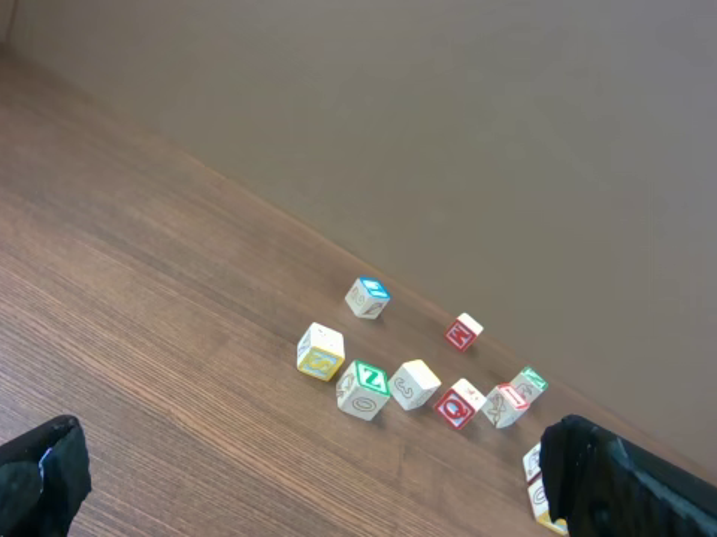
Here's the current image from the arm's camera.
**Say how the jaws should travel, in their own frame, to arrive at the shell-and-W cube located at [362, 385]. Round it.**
right by 1 inch / down by 7 inches / forward by 9 inches

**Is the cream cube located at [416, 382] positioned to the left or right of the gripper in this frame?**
right

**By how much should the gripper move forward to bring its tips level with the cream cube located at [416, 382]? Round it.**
10 inches

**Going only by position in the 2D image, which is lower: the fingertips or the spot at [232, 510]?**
the spot at [232, 510]

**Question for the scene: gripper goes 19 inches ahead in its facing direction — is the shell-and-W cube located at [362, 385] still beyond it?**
no

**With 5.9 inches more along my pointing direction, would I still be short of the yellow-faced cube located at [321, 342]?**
yes

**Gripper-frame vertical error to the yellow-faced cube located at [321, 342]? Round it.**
down by 6 inches

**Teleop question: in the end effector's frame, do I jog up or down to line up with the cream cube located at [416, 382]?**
down

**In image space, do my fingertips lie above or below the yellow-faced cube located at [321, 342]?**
below

